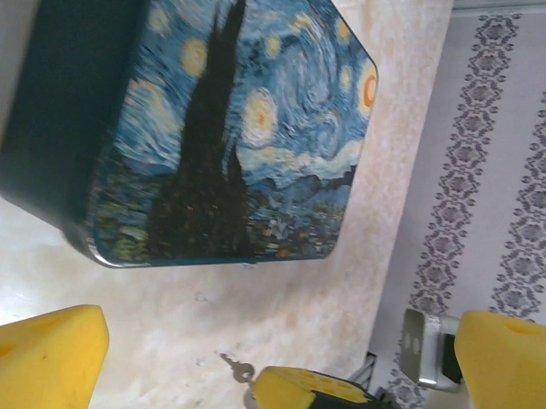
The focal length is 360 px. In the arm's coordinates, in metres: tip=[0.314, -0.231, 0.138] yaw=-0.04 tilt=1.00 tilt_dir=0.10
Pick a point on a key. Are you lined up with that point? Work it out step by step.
Key: pixel (235, 368)
Going straight down, the gripper lands at: (157, 270)
Gap right in the picture ≈ 0.117 m
Gap up in the picture ≈ -0.180 m
Picture right, in the arm's axes = (cos(yaw), sin(yaw)) = (cos(-0.04), sin(-0.04)) = (0.999, -0.040)
Picture up, in the arm's axes = (-sin(yaw), cos(yaw)) = (0.040, 0.999)
Move = gap right · picture right + gap up · picture up = 0.117 · (0.999, -0.040) + (-0.180) · (0.040, 0.999) = (0.110, -0.184) m
Goal = tip + move = (0.314, -0.231) + (0.110, -0.184) = (0.424, -0.415) m
Length of the move = √(0.110² + (-0.184)²) = 0.214 m
Lined up (within 0.02 m)? 0.214 ≥ 0.02, so no
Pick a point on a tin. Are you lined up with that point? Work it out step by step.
Tin: pixel (221, 118)
Going straight down, the gripper lands at: (157, 270)
Gap right in the picture ≈ 0.032 m
Gap up in the picture ≈ 0.046 m
Picture right, in the arm's axes = (cos(yaw), sin(yaw)) = (cos(-0.04), sin(-0.04)) = (0.999, -0.040)
Picture up, in the arm's axes = (-sin(yaw), cos(yaw)) = (0.040, 0.999)
Move = gap right · picture right + gap up · picture up = 0.032 · (0.999, -0.040) + 0.046 · (0.040, 0.999) = (0.034, 0.045) m
Goal = tip + move = (0.314, -0.231) + (0.034, 0.045) = (0.348, -0.186) m
Length of the move = √(0.034² + 0.045²) = 0.056 m
Lined up (within 0.02 m)? 0.056 ≥ 0.02, so no
